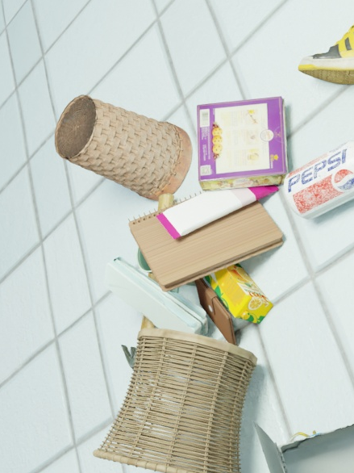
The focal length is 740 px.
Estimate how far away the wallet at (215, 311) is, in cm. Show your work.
Endpoints: (194, 281), (236, 343)
True span ≈ 12.3 cm
Apparent span = √((236 − 194)² + (343 − 281)²) = 75 px
Distance = focal length × true span ÷ apparent span = 740 × 12.3 ÷ 75 = 121.4 cm
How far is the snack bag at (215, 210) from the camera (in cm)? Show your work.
Endpoints: (170, 235), (274, 185)
True span ≈ 19.0 cm
Apparent span = √((274 − 170)² + (235 − 185)²) = 115 px
Distance = focal length × true span ÷ apparent span = 740 × 19.0 ÷ 115 = 122.3 cm
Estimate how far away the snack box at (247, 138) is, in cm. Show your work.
Endpoints: (241, 100), (241, 187)
True span ≈ 14.4 cm
Apparent span = 187 − 100 = 87 px
Distance = focal length × true span ÷ apparent span = 740 × 14.4 ÷ 87 = 122.5 cm
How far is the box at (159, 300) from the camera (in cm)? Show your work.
Endpoints: (106, 269), (208, 332)
True span ≈ 20.2 cm
Apparent span = √((208 − 106)² + (332 − 269)²) = 120 px
Distance = focal length × true span ÷ apparent span = 740 × 20.2 ÷ 120 = 124.6 cm
